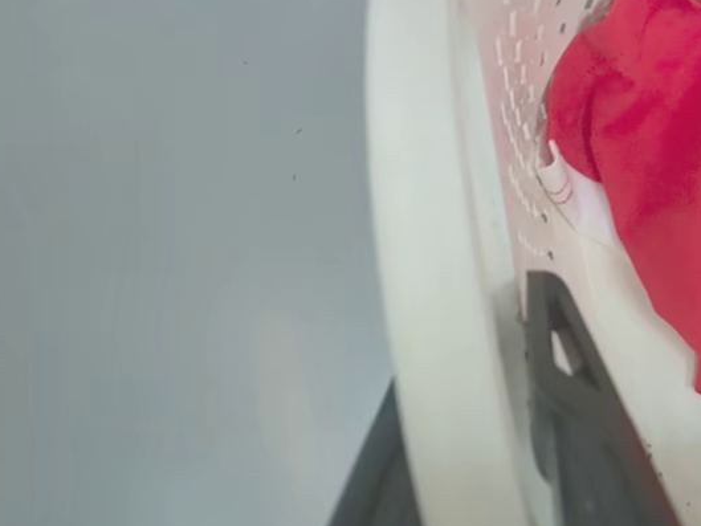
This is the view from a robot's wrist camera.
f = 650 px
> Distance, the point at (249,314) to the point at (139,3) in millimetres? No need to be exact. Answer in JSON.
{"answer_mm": 120}
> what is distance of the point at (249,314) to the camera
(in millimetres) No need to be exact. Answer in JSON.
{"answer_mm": 242}
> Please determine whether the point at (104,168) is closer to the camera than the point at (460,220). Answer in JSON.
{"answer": false}
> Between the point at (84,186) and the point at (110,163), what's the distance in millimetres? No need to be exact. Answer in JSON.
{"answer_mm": 13}
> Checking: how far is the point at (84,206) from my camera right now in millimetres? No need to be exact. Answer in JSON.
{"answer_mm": 257}
